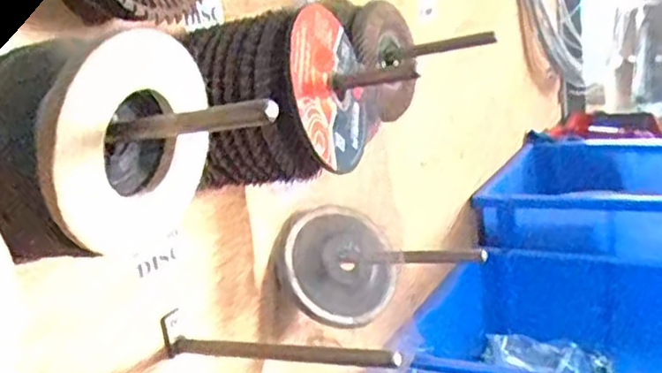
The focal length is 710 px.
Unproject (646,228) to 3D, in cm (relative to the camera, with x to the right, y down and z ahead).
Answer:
(36.0, 4.8, 80.6)

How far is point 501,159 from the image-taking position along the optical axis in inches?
42.16

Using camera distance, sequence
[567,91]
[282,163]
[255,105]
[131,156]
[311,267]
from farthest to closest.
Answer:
[567,91] → [311,267] → [282,163] → [131,156] → [255,105]

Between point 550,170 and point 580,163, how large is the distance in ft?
0.153

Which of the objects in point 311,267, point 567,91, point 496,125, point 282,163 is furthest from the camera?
point 567,91

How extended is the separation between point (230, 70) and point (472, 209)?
56.1cm

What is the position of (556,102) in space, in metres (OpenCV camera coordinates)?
(0.401, -0.150, 1.255)

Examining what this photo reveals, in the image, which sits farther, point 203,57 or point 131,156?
point 203,57

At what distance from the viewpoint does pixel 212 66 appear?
406 millimetres

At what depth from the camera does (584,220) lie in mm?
840

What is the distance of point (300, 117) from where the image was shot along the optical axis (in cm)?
37.8

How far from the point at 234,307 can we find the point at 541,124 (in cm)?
87.6

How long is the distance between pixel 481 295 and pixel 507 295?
0.105ft

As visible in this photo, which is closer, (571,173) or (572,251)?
(572,251)

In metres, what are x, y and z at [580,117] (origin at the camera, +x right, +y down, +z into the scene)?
(0.456, -0.127, 1.289)

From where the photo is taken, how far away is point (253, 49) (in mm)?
392

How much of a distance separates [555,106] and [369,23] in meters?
0.822

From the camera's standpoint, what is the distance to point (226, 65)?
399 mm

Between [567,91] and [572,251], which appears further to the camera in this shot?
[567,91]

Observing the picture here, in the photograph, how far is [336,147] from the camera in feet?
1.355

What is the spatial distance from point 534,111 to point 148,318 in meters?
0.911

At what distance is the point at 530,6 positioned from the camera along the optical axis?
110.0 centimetres

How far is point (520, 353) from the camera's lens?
824mm
